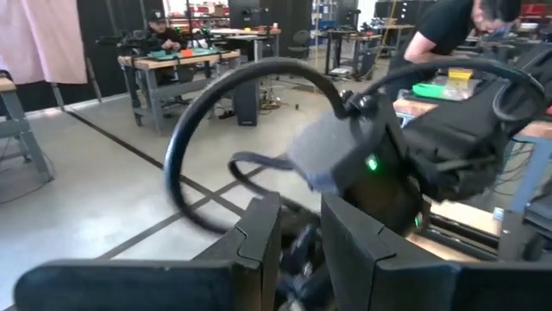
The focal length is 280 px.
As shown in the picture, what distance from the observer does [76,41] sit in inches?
152.47

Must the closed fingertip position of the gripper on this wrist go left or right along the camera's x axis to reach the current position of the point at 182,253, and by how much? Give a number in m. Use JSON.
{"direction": "left", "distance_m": 0.591}

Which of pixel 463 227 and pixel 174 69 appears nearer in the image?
pixel 463 227

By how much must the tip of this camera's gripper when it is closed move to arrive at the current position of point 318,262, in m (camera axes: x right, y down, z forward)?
(0.019, 0.056, 0.090)

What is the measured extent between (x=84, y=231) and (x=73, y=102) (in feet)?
11.160

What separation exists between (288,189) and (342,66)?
460.7 centimetres

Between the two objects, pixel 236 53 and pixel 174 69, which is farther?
pixel 236 53

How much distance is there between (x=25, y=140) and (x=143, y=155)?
0.936 metres

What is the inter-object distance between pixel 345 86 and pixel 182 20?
3167mm

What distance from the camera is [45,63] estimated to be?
12.161 ft

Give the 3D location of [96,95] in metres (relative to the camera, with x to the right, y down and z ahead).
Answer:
(-2.973, -1.018, 4.530)

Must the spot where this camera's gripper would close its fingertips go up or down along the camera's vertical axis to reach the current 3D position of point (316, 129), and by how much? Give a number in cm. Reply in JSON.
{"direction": "up", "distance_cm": 4.0}

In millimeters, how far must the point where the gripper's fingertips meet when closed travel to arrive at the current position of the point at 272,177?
2465

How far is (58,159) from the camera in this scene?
9.237ft

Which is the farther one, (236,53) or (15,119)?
(236,53)

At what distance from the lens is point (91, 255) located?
1673mm

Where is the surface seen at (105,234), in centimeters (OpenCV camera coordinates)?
(-114.3, 50.9, 183.7)

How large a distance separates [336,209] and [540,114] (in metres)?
0.254

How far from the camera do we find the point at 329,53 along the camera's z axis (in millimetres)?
5831

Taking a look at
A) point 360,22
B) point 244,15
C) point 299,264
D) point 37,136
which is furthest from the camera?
point 360,22

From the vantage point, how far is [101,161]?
2.764 metres

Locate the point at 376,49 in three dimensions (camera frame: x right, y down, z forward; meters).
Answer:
(2.017, -2.204, 5.676)

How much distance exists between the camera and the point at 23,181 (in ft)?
7.915

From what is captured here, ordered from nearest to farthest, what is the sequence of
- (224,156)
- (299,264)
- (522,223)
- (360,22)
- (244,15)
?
(299,264) → (522,223) → (224,156) → (244,15) → (360,22)

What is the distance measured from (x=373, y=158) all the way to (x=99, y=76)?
17.532 ft

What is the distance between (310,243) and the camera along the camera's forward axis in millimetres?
190

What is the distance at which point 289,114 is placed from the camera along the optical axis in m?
4.133
